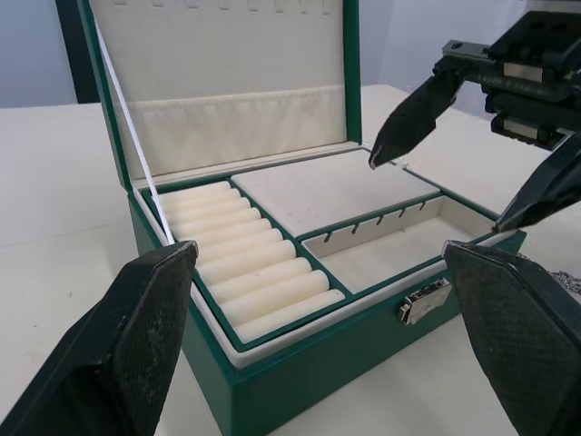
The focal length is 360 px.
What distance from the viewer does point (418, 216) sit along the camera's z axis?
10.85 inches

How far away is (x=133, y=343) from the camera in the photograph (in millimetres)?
62

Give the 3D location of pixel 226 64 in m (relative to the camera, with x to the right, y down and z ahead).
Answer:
(-0.048, -0.122, 0.278)

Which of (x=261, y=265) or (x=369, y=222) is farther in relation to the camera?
(x=369, y=222)

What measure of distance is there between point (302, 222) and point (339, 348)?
0.287 ft

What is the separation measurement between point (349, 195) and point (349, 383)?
0.129m

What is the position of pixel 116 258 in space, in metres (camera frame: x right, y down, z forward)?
(-0.132, 0.029, 0.274)

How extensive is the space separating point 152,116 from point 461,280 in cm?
23.6

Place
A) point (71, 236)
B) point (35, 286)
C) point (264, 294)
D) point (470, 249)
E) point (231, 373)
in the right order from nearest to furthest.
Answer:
point (470, 249) < point (231, 373) < point (264, 294) < point (35, 286) < point (71, 236)

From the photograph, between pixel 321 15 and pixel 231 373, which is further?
pixel 321 15

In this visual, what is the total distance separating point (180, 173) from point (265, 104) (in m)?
0.094

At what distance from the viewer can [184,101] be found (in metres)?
0.266

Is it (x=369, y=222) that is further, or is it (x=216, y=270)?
(x=369, y=222)

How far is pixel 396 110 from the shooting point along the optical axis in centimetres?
20.1

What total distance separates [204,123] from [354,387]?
8.38 inches

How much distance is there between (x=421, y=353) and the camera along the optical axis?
8.40 inches

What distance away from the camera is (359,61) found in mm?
326

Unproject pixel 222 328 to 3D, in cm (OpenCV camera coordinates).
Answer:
(-2.7, 4.5, 14.8)

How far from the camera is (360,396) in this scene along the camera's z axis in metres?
0.188

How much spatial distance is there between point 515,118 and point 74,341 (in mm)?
208

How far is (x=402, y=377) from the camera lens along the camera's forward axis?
0.199 metres

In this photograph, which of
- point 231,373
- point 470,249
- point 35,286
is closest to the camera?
point 470,249

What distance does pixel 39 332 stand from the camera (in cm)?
21.1
